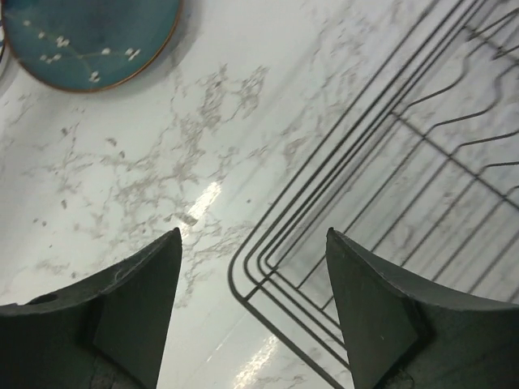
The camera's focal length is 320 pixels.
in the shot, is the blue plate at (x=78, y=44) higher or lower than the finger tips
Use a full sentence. The blue plate at (x=78, y=44) is higher in the shot.
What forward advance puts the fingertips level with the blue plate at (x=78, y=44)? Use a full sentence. The along-axis distance from the fingertips to the blue plate at (x=78, y=44) works out to 29.1 centimeters.
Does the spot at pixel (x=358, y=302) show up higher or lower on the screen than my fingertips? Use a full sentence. The spot at pixel (x=358, y=302) is lower in the image.
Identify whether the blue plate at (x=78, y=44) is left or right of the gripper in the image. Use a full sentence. Relative to my fingers, the blue plate at (x=78, y=44) is on my left.
